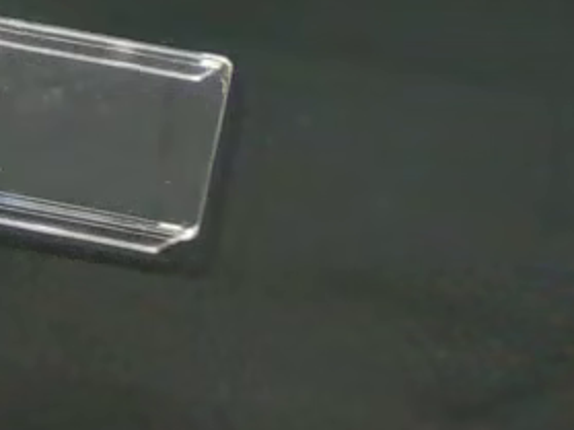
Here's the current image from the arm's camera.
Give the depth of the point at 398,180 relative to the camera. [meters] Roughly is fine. approx. 0.43 meters
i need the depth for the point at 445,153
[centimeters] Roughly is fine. approx. 45 centimeters
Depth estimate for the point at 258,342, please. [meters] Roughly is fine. approx. 0.37 meters
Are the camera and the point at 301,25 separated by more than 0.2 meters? yes
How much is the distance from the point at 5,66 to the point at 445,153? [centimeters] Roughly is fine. approx. 16 centimeters
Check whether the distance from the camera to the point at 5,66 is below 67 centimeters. yes
